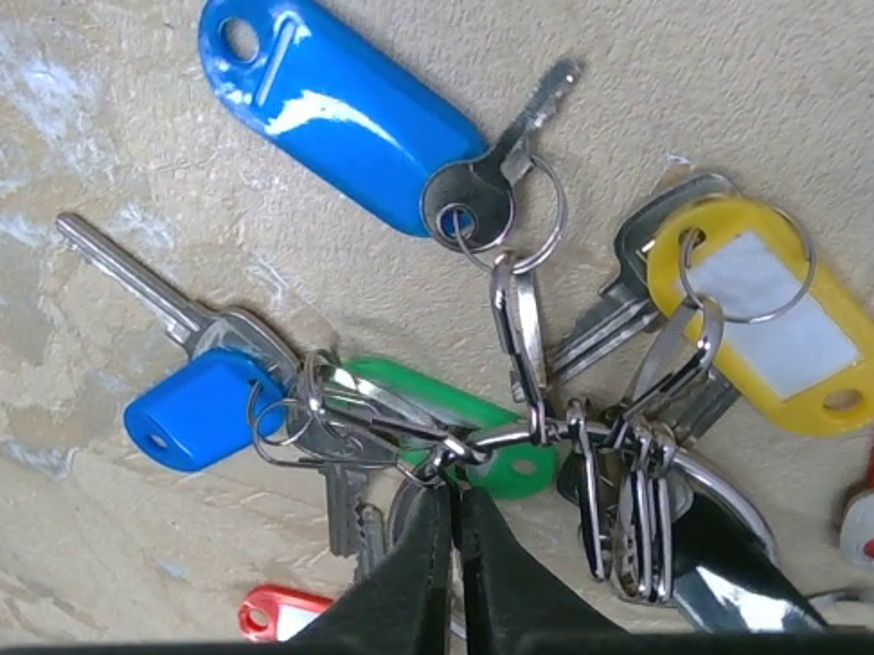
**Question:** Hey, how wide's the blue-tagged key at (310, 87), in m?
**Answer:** 0.020 meters.

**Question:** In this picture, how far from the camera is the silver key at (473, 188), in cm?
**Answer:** 10.7 centimeters.

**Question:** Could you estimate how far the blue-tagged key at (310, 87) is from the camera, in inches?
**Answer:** 4.0 inches.

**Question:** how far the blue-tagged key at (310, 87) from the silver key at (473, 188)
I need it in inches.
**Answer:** 1.1 inches.

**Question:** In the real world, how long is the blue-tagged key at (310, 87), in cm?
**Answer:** 4.0 centimeters.

